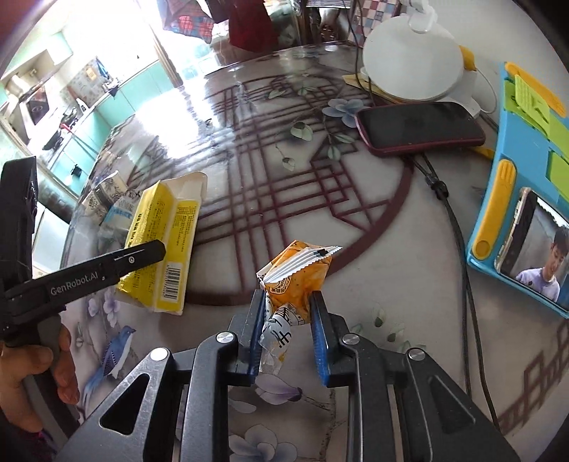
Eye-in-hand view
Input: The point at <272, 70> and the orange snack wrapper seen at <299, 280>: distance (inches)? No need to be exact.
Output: roughly 19 inches
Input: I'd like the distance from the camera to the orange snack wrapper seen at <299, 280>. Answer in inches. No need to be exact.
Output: roughly 4 inches
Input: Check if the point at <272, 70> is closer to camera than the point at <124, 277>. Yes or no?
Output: no
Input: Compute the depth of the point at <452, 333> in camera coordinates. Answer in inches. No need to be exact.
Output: roughly 5 inches
